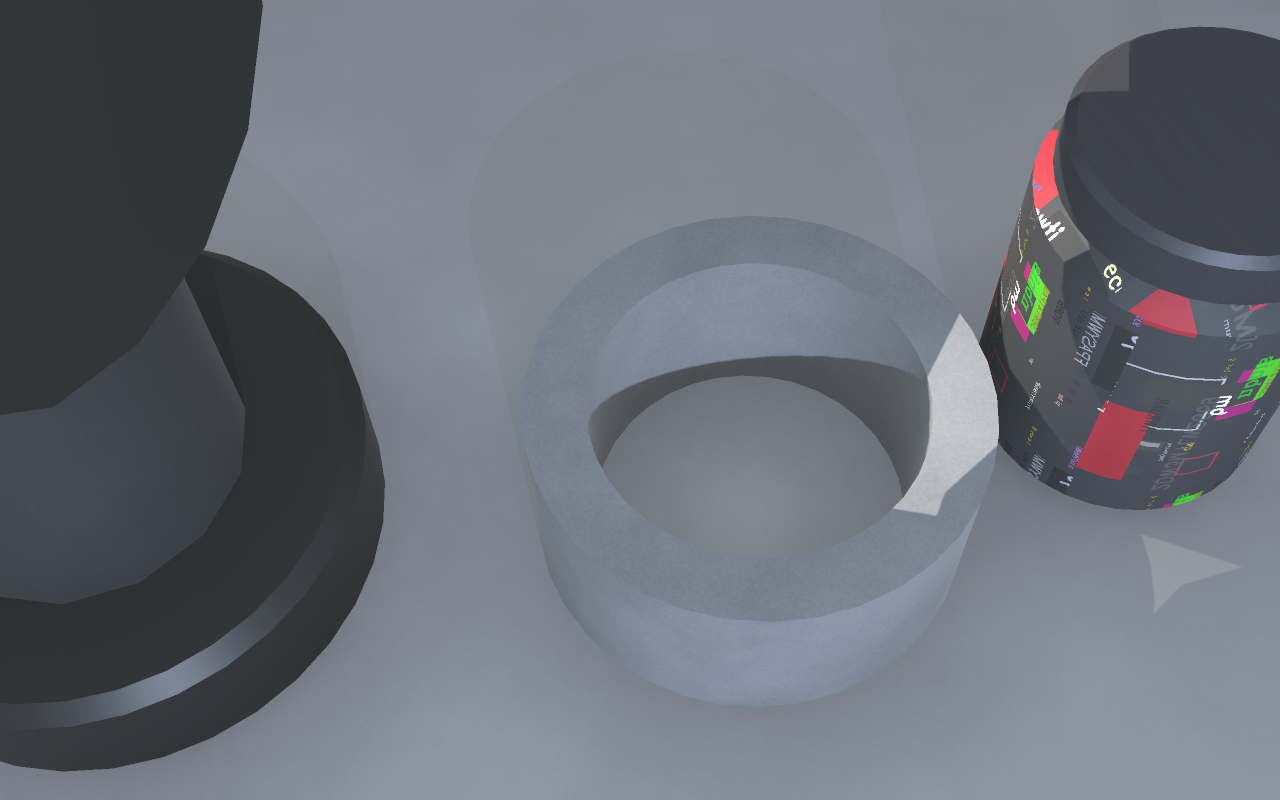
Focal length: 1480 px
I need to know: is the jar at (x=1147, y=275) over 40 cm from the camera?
no

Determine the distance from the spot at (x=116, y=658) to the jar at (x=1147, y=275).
~22.4 cm

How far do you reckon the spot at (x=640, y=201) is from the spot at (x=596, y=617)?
~13.5 cm

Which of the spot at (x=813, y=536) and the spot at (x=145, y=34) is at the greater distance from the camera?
the spot at (x=813, y=536)

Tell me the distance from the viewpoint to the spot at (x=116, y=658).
~31.0 cm

